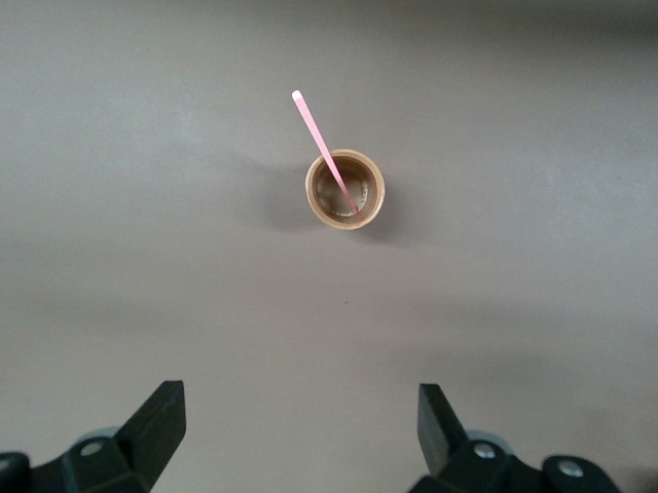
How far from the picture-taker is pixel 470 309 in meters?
0.54

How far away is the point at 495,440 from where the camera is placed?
567 mm

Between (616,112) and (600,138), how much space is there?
3.6 centimetres

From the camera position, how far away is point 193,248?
1.783 ft

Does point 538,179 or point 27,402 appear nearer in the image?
point 538,179

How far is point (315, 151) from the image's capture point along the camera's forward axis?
20.53 inches

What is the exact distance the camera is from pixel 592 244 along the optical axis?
527mm

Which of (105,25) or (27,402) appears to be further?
(27,402)

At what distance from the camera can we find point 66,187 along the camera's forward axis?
21.18 inches

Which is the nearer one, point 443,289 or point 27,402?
point 443,289

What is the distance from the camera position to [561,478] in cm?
9.3

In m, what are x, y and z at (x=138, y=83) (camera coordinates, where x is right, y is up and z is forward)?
(-0.253, 0.216, 0.517)

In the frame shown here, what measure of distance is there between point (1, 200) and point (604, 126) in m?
0.81

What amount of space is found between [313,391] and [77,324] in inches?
13.76

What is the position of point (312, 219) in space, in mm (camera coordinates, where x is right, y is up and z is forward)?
(-26, 39, 534)

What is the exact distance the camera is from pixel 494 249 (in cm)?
53.1

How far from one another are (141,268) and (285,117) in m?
0.29

